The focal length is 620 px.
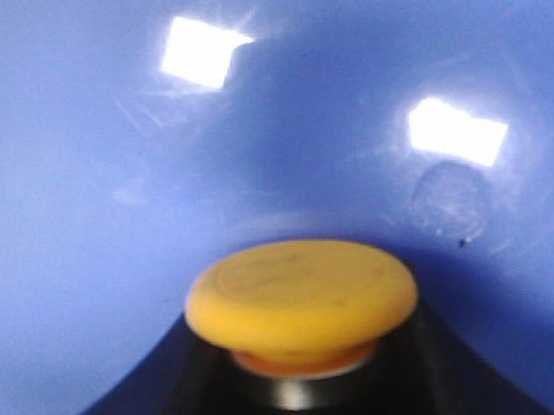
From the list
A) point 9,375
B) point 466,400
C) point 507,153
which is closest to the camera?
point 466,400

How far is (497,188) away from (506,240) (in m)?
0.01

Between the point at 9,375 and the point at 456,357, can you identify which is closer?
the point at 456,357

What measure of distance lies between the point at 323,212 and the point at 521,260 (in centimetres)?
3.9

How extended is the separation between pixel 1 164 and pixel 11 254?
1.8 centimetres

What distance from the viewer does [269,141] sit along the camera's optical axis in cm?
12.0

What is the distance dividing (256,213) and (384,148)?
2.8 cm

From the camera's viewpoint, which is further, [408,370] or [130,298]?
[130,298]

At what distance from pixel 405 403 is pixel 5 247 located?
0.279 ft

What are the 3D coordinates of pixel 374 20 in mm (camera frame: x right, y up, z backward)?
(18, 35, -114)

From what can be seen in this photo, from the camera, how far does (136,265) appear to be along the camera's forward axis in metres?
0.13

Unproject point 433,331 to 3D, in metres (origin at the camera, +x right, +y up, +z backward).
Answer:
(0.027, -0.021, -0.105)

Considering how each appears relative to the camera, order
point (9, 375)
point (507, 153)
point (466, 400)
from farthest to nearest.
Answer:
point (9, 375) > point (507, 153) > point (466, 400)

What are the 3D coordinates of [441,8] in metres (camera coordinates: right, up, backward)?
(0.030, 0.037, -0.113)

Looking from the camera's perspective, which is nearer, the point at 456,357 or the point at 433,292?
the point at 456,357

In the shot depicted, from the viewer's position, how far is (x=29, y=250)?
0.13 meters

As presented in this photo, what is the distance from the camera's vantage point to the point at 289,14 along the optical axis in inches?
4.57

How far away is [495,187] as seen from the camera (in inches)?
4.59

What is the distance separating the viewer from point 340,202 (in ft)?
0.40

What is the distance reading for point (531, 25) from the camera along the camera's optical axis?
0.365ft

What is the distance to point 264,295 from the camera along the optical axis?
0.10 meters

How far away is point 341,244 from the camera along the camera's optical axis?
12.0 centimetres

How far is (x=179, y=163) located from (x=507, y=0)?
6.9 centimetres
